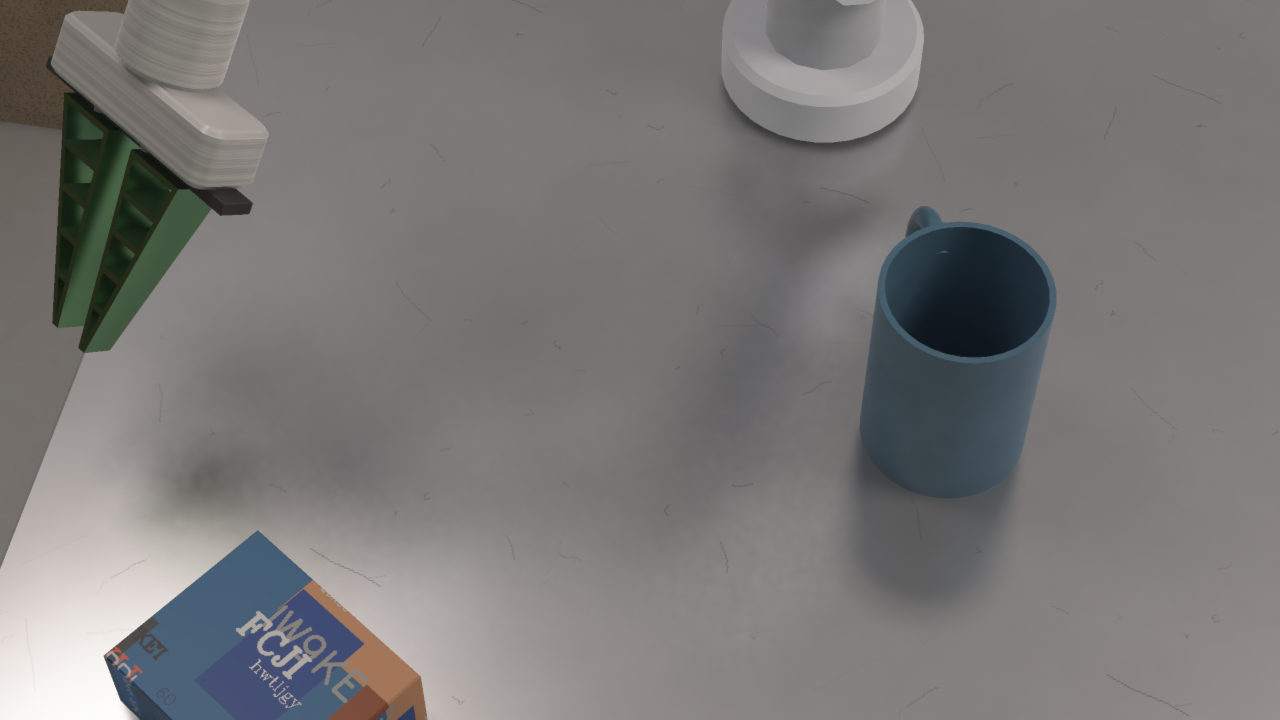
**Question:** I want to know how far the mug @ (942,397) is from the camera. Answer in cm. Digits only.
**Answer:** 103.4

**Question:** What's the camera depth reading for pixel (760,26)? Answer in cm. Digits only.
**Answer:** 122.3

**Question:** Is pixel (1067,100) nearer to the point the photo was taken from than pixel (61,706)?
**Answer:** no

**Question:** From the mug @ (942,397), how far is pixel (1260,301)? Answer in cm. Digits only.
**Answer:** 22.0

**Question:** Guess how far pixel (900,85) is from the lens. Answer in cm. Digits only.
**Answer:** 120.7

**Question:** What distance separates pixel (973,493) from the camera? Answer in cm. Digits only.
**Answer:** 109.7

